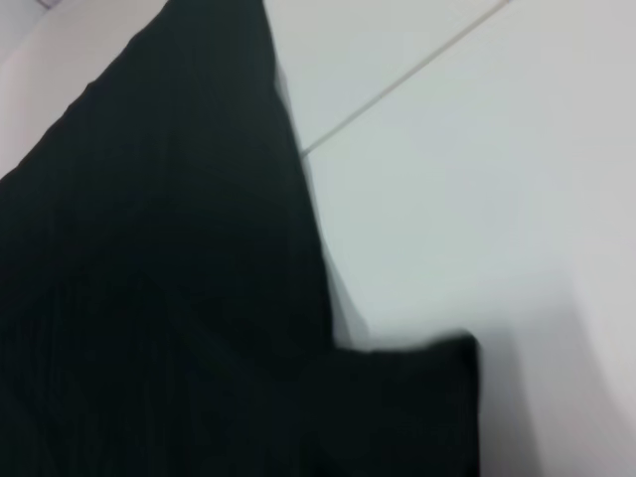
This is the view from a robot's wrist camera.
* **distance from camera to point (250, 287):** 347mm
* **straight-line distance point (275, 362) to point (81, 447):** 173mm
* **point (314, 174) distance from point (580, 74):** 152mm
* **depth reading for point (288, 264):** 335mm
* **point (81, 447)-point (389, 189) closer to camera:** point (389, 189)
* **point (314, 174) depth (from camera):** 356mm
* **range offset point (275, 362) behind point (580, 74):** 44mm
